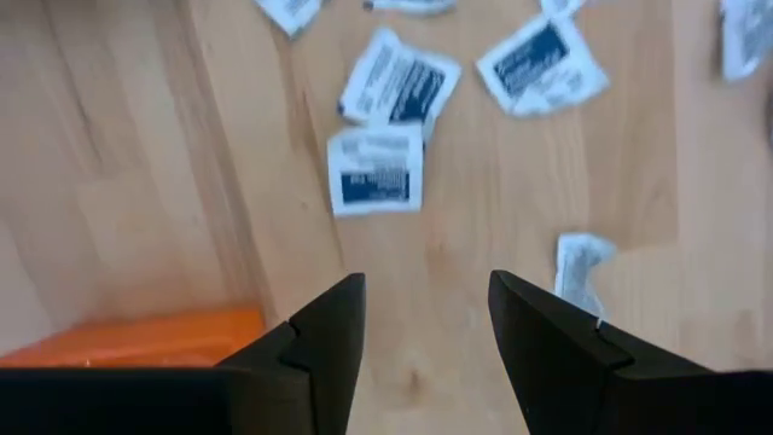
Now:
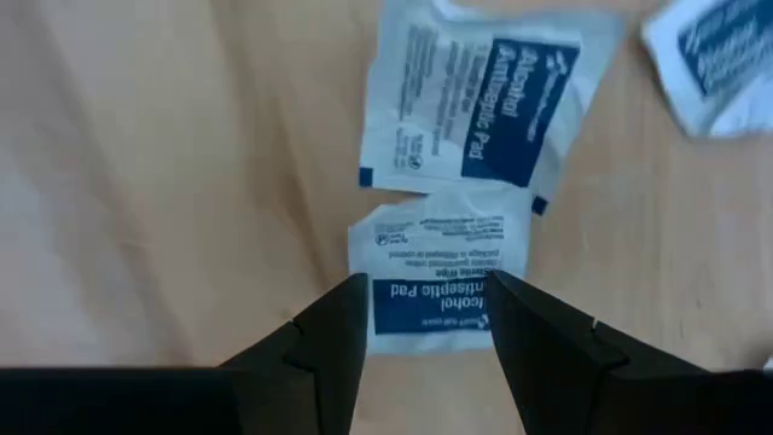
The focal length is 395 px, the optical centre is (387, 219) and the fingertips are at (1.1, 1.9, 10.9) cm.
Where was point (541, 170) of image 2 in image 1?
[426, 128]
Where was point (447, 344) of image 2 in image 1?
[382, 208]
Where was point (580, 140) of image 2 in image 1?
[446, 115]
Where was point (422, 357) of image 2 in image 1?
[370, 215]
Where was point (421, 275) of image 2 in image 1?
[367, 172]
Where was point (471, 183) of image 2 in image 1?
[394, 127]
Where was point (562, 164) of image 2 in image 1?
[434, 128]
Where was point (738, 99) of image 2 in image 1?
[523, 97]
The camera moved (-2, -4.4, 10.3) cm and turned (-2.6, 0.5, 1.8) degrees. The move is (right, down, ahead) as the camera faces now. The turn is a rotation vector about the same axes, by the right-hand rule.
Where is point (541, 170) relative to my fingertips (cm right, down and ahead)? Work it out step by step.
In image 1: (426, 128)
Lens distortion: small
Without the rotation = (426, 128) rotated by (2.6, -0.5, -1.8) degrees = (420, 108)
Parallax in x = 420 - 541 = -121 px
Pixels from centre = 420 - 387 = 33 px
Depth = (focal length × move right - pixels from centre × move ahead) / parallax = (395 × (-2) - 33 × 10.3) / (-121) = (-790 - 339.9) / (-121) = -1129.9 / (-121) = 9.3 cm
Right of the camera = (x - centre x) × depth / focal length = (541 - 387) × 9.3 / 395 = 3.6 cm
Down from the camera = (y - centre y) × depth / focal length = (170 - 219) × 9.3 / 395 = -1.2 cm
Offset = (right, down, depth) - fingertips = (3.6, -1.2, 9.3) - (1.1, 1.9, 10.9) = (2.5, -3.1, -1.6) cm
Between the fingers? no
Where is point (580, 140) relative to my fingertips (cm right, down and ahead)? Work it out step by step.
In image 1: (446, 115)
Lens distortion: small
Without the rotation = (446, 115) rotated by (2.6, -0.5, -1.8) degrees = (440, 94)
Parallax in x = 440 - 580 = -140 px
Pixels from centre = 440 - 387 = 53 px
Depth = (focal length × move right - pixels from centre × move ahead) / parallax = (395 × (-2) - 53 × 10.3) / (-140) = (-790 - 545.9) / (-140) = -1335.9 / (-140) = 9.5 cm
Right of the camera = (x - centre x) × depth / focal length = (580 - 387) × 9.5 / 395 = 4.6 cm
Down from the camera = (y - centre y) × depth / focal length = (140 - 219) × 9.5 / 395 = -1.9 cm
Offset = (right, down, depth) - fingertips = (4.6, -1.9, 9.5) - (1.1, 1.9, 10.9) = (3.5, -3.8, -1.4) cm
Between the fingers? no
